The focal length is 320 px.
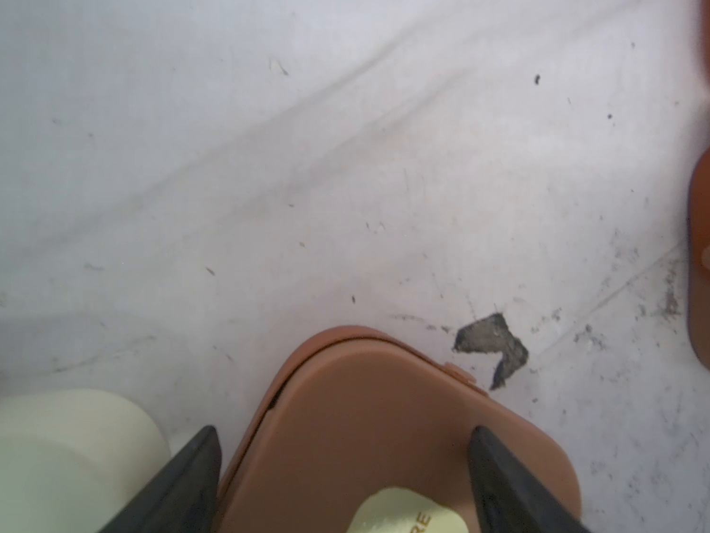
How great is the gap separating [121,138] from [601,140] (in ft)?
0.60

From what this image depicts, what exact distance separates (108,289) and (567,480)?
6.29 inches

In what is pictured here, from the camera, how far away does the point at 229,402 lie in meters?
0.11

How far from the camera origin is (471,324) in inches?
4.98

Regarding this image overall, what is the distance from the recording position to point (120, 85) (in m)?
0.10

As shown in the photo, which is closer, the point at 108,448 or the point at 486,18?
the point at 108,448

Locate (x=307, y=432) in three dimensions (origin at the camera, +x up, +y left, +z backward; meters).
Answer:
(-0.042, 0.013, -0.086)

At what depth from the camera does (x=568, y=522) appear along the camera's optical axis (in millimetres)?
63

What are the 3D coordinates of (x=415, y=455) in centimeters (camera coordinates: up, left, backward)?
(-5.1, -1.7, -9.3)

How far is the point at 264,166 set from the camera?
109 mm

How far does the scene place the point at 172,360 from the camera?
104 mm

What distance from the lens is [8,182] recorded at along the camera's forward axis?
0.09 m

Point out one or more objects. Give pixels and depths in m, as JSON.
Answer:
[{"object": "cream case", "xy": [24, 451], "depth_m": 0.073}, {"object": "closed brown case", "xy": [368, 378], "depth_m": 0.090}]

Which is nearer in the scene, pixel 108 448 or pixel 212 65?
pixel 108 448

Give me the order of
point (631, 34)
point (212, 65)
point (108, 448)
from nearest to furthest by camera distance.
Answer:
point (108, 448) < point (212, 65) < point (631, 34)

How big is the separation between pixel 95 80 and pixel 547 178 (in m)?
0.16

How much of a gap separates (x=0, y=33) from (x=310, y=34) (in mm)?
92

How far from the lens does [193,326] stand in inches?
4.16
